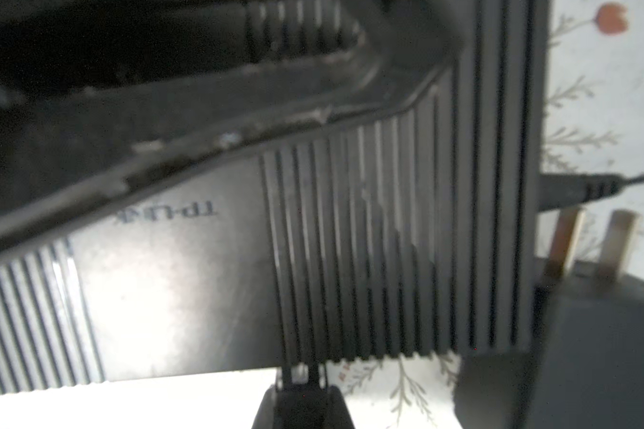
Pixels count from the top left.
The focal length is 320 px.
(1) Left or right: which way must the jaws travel to line up with the power adapter at [582, 378]? Answer in a sentence.
Solution: Pretty sure it's right.
(2) Teleop check: in the wrist view, should I jog up or down to line up with the plug at [300, 379], and how far, in m? Tell me briefly.
Solution: About 0.013m up.
